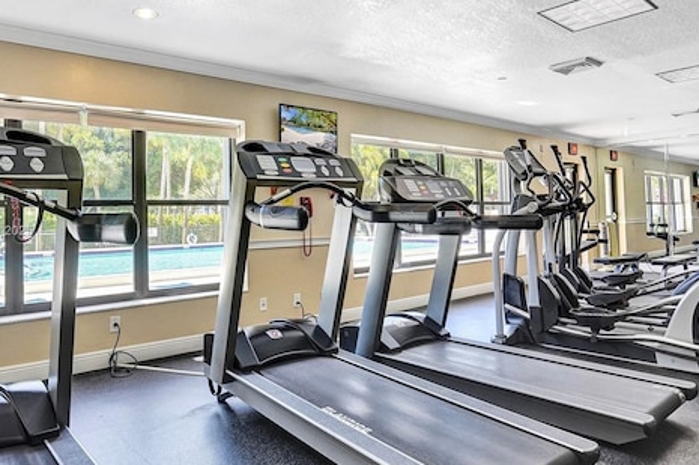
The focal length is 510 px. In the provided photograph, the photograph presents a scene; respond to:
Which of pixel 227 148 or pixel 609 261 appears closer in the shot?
pixel 227 148

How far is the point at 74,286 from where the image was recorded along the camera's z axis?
2380 millimetres

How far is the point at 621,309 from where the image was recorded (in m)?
4.66

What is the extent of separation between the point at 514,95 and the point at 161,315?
14.5 feet

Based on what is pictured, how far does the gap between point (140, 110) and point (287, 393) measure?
105 inches

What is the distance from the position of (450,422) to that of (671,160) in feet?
24.3

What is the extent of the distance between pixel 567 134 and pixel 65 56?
299 inches

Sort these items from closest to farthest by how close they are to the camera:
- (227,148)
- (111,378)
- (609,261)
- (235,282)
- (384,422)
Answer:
(384,422), (235,282), (111,378), (227,148), (609,261)

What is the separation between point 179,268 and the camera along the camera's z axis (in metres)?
4.50

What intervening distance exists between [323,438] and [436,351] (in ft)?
5.23

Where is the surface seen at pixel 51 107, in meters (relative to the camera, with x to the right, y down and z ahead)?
(-2.17, -0.91, 3.62)

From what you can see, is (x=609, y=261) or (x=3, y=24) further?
(x=609, y=261)

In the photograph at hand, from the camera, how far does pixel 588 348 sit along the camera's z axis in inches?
166

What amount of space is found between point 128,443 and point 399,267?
414cm

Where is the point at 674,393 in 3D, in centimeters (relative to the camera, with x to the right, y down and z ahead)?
(169, 84, 278)

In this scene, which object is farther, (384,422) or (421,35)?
(421,35)

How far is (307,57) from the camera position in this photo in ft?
14.0

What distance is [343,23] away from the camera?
3.53 m

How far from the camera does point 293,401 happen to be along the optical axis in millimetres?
2546

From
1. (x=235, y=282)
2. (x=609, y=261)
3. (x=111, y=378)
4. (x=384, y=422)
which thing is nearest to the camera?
(x=384, y=422)

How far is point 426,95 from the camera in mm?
5745

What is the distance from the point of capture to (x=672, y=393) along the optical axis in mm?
2775

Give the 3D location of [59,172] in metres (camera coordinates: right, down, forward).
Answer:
(-1.32, -0.27, 2.26)
